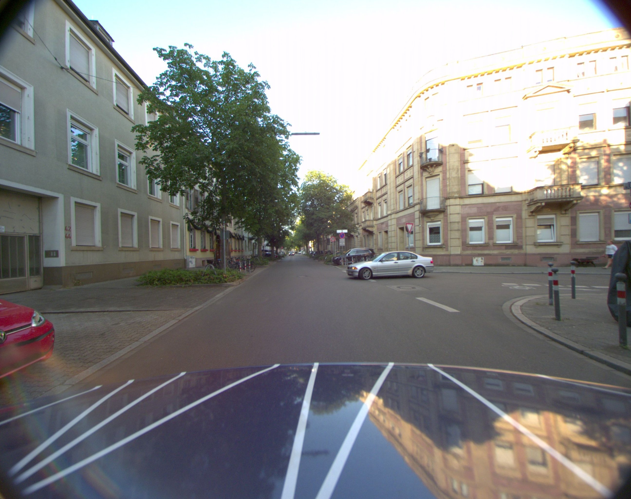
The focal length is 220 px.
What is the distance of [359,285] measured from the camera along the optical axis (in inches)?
400

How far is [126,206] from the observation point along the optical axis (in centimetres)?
1256

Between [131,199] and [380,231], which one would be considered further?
[380,231]

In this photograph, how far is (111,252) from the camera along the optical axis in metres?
11.5

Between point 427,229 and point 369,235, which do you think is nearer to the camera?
point 427,229

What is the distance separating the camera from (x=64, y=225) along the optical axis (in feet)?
30.1

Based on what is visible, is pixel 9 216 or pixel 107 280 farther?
pixel 107 280

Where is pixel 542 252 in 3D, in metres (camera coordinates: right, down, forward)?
(15.18, 0.01, 14.88)

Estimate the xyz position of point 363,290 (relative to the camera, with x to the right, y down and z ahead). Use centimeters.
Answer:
(185, 152, 887)

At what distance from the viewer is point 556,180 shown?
1468 centimetres

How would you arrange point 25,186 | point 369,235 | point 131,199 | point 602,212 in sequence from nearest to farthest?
point 25,186, point 131,199, point 602,212, point 369,235

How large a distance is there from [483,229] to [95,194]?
2343 cm

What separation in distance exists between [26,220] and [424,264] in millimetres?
16710

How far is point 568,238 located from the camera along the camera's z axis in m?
14.5

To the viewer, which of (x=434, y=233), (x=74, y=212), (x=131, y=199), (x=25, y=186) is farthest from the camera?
(x=434, y=233)

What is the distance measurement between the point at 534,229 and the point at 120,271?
2562cm

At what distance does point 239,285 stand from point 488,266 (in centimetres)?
1679

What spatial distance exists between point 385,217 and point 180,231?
20378 mm

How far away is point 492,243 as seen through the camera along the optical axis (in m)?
15.8

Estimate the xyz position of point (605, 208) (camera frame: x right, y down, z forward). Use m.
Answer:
(18.33, -2.77, 14.05)

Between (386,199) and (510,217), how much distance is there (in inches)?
460

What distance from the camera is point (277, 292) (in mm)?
8887

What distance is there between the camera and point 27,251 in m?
8.36
